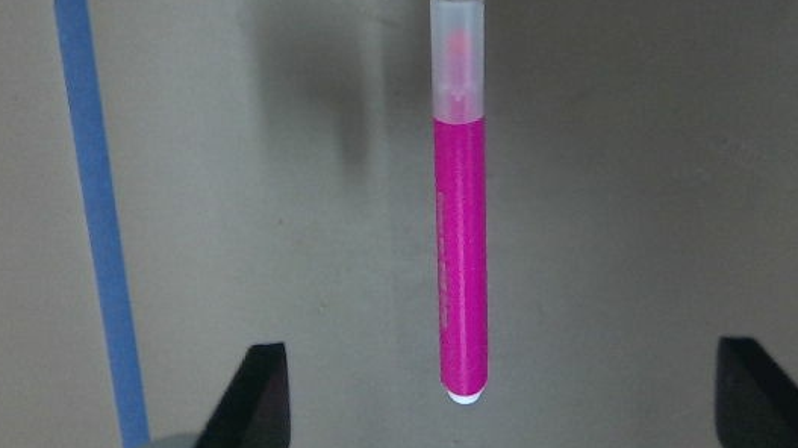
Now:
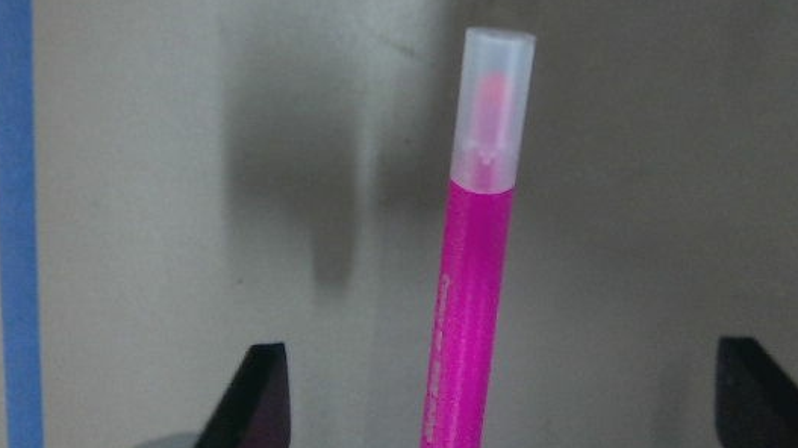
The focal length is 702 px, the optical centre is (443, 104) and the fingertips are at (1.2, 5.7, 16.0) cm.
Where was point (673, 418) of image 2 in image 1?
[638, 290]
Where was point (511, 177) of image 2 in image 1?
[479, 109]
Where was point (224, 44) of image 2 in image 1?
[245, 34]
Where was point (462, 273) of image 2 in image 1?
[453, 190]
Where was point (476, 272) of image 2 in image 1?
[464, 188]
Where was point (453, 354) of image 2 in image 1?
[455, 258]
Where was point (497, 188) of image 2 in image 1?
[470, 118]
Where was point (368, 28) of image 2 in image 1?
[354, 8]
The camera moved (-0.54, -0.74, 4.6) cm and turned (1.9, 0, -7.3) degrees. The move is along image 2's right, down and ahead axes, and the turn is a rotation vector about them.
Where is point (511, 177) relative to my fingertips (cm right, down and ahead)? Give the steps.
Same point in image 1: (479, 109)
Lens distortion: small
With the camera's turn undone = (479, 109) rotated by (-1.9, 0, 7.3) degrees = (477, 137)
Shift in y = 137 - 177 = -40 px
Pixels from centre = 137 - 104 = 33 px
Depth = (focal length * move down - pixels from centre * move ahead) / shift = (702 * (-0.74) - 33 * 4.6) / (-40) = (-519.48 - 151.8) / (-40) = -671.28 / (-40) = 16.8 cm
Right of the camera = (x - centre x) * depth / focal length = (511 - 443) * 16.8 / 702 = 1.6 cm
Down from the camera = (y - centre y) * depth / focal length = (177 - 104) * 16.8 / 702 = 1.7 cm
Offset = (right, down, depth) - fingertips = (1.6, 1.7, 16.8) - (1.2, 5.7, 16.0) = (0.4, -4.0, 0.8) cm
Would closing now pinch that exact spot? no
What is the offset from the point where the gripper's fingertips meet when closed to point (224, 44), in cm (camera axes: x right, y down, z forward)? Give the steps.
Same point in image 1: (245, 34)
Lens distortion: small
With the camera's turn undone = (245, 34) rotated by (-1.9, 0, 7.3) degrees = (255, 33)
Shift in x = 255 - 224 = 31 px
Pixels from centre = 255 - 443 = -188 px
Depth = (focal length * move right - pixels from centre * move ahead) / shift = (702 * (-0.54) - (-188) * 4.6) / 31 = (-379.08 - (-864.8)) / 31 = 485.72 / 31 = 15.7 cm
Right of the camera = (x - centre x) * depth / focal length = (224 - 443) * 15.7 / 702 = -4.9 cm
Down from the camera = (y - centre y) * depth / focal length = (44 - 104) * 15.7 / 702 = -1.3 cm
Offset = (right, down, depth) - fingertips = (-4.9, -1.3, 15.7) - (1.2, 5.7, 16.0) = (-6.1, -7.0, -0.3) cm
Would closing now pinch that exact spot? no
